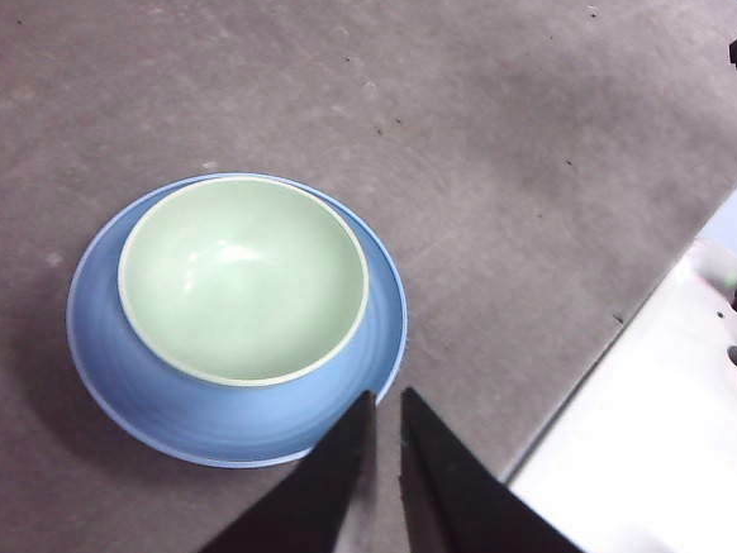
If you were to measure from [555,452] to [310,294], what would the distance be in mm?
194

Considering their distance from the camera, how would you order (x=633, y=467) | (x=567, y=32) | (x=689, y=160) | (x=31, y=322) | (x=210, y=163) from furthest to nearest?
(x=567, y=32)
(x=689, y=160)
(x=210, y=163)
(x=633, y=467)
(x=31, y=322)

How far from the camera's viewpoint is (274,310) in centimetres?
38.0

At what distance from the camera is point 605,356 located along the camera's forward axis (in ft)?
1.413

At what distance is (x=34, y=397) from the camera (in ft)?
1.078

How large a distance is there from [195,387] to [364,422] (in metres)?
0.257

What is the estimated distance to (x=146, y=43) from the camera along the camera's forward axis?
48.6 centimetres

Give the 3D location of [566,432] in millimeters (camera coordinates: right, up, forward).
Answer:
(135, -107, 391)

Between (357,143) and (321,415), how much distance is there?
0.775 feet

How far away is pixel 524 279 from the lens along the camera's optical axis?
449mm

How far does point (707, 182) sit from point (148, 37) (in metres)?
0.540

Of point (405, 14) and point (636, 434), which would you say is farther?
point (405, 14)

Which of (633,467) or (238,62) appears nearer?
(633,467)

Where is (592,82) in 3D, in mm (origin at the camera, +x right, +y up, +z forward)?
(240, 208, 608)

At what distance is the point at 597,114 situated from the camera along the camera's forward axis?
0.582m

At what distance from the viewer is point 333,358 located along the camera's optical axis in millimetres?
368

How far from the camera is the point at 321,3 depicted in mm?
568

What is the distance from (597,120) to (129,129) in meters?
0.436

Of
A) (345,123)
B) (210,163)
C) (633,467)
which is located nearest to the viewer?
(633,467)

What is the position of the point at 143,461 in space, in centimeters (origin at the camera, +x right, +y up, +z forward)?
(-12.4, -10.2, 32.6)

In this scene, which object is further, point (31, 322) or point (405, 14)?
point (405, 14)

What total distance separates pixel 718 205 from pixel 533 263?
0.776ft

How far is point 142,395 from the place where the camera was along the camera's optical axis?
33.0 centimetres
